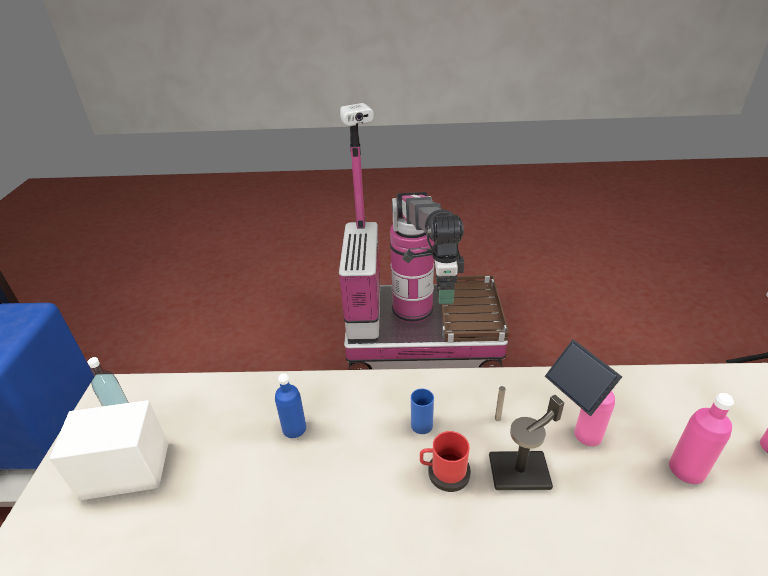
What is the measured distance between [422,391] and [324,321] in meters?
1.747

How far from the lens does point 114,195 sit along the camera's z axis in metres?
4.809

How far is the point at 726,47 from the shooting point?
551.9 cm

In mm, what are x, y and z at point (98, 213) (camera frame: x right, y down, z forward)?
(-2515, -656, 4529)

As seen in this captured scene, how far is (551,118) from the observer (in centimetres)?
599.5

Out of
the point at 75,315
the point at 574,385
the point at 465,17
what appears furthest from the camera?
the point at 465,17

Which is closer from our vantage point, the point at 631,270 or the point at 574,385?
the point at 574,385

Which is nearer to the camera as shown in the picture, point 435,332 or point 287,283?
point 435,332

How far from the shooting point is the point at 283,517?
1.385 meters

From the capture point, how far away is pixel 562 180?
472.4 cm

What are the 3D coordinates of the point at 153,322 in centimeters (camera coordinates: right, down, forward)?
(-147.6, 22.1, 329.3)

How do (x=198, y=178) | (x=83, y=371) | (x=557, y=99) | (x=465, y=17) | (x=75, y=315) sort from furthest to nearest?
(x=557, y=99) → (x=465, y=17) → (x=198, y=178) → (x=75, y=315) → (x=83, y=371)

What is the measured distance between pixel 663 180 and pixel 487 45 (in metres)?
2.337

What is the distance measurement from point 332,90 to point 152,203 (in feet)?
7.941

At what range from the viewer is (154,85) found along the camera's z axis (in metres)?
5.820

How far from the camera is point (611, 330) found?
10.099 ft

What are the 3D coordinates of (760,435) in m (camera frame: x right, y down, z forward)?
(1.126, 0.441, 1.538)

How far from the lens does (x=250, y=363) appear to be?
296.4 centimetres

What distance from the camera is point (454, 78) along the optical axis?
18.831ft

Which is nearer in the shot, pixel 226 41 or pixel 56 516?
pixel 56 516

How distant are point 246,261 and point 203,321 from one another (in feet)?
2.273

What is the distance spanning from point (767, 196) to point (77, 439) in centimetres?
516.1

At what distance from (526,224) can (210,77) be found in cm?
395.7
